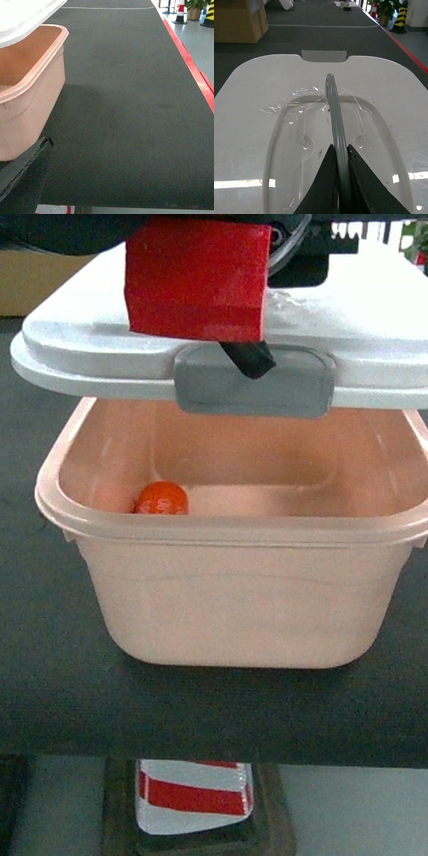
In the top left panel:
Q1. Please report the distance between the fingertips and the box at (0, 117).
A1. 250 mm.

